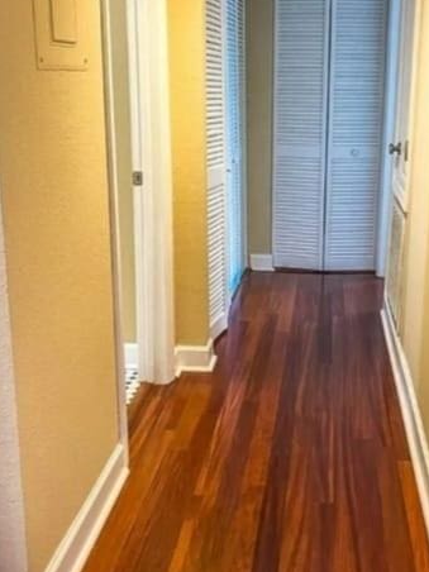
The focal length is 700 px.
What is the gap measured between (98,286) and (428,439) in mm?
1230

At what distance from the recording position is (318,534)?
2.20 m

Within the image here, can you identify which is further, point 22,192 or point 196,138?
point 196,138

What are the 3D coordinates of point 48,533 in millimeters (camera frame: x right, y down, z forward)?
(-426, 637, 1877)

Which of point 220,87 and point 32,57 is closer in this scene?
point 32,57

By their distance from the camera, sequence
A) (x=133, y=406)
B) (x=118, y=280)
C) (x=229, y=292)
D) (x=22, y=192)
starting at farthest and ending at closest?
(x=229, y=292) > (x=133, y=406) > (x=118, y=280) > (x=22, y=192)

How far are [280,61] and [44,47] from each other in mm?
3264

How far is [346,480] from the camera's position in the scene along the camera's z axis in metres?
2.49

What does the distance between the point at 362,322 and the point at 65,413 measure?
8.00ft

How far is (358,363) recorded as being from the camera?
11.4ft

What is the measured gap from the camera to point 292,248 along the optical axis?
5061mm

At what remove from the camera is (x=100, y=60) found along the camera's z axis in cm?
210

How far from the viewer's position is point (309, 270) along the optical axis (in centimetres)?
507

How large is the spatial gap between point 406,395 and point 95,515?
140cm

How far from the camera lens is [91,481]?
2.20m

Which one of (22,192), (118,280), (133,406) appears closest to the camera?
(22,192)

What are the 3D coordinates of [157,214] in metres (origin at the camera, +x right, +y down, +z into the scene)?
(-0.24, -0.31, 3.05)

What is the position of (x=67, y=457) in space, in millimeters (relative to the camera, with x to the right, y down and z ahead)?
(-402, 470, 1987)

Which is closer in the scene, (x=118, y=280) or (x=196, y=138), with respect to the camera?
(x=118, y=280)

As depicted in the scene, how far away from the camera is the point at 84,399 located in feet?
6.89

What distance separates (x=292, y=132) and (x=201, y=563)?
3.36m

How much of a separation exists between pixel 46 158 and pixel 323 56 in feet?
10.9

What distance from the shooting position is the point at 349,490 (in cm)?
243
